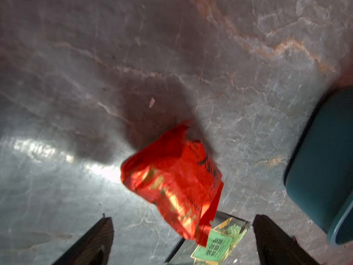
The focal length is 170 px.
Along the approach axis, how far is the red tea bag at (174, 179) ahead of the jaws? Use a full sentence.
Moving straight along its axis, the tool tip reaches the level of the red tea bag at (174, 179) after 0.4 inches.
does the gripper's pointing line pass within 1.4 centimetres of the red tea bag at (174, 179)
No
